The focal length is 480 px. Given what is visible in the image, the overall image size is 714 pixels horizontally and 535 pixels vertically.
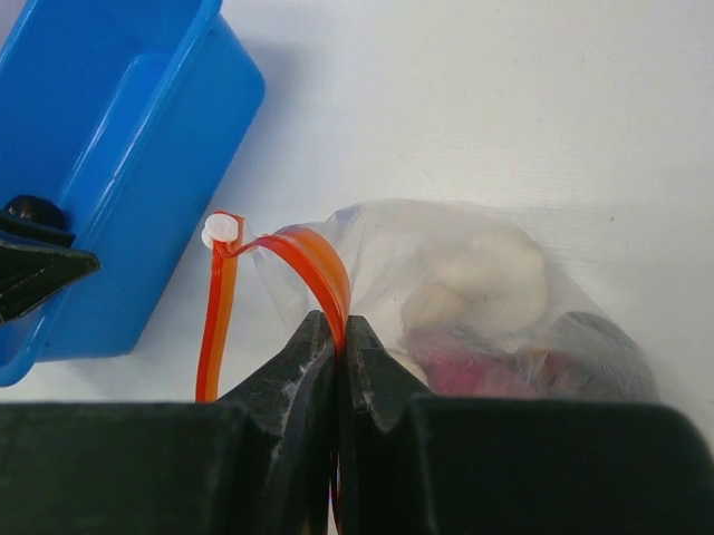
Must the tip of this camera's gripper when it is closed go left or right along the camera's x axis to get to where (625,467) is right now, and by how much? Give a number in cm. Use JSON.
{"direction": "right", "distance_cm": 2.4}

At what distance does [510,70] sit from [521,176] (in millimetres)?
97

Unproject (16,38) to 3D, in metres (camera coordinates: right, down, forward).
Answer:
(-0.373, -0.251, 0.509)

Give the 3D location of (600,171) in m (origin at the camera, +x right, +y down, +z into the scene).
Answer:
(0.174, -0.069, 0.346)

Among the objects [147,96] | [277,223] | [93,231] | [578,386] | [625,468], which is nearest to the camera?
[625,468]

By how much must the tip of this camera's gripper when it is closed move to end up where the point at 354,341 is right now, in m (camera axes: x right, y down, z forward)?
(0.006, 0.000, -0.035)

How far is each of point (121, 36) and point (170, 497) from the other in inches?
26.33

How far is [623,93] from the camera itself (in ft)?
1.16

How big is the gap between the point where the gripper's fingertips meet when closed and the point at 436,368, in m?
0.21

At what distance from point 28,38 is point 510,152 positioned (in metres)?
0.53

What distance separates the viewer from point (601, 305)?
32.3 centimetres

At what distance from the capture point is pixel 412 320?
1.204 ft

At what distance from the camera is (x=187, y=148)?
1.445 ft

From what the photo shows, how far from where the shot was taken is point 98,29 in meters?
0.55

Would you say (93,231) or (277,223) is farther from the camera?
(277,223)

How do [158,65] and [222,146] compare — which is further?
[158,65]

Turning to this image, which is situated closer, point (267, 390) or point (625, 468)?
point (625, 468)

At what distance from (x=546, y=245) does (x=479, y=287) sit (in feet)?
0.18

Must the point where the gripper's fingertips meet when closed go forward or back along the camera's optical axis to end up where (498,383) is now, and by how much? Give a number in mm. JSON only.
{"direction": "forward", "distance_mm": 177}

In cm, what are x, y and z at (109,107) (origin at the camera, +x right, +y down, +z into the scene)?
(-31.2, -20.2, 59.3)

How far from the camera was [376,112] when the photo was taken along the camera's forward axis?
1.454 feet

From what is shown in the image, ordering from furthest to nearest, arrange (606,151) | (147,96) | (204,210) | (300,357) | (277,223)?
(147,96) → (204,210) → (277,223) → (606,151) → (300,357)

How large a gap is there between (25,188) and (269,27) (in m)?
0.36

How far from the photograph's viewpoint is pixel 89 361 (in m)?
0.52

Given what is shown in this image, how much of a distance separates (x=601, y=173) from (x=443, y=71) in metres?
0.16

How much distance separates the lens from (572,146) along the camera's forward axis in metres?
0.36

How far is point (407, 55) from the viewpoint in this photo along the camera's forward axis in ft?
1.46
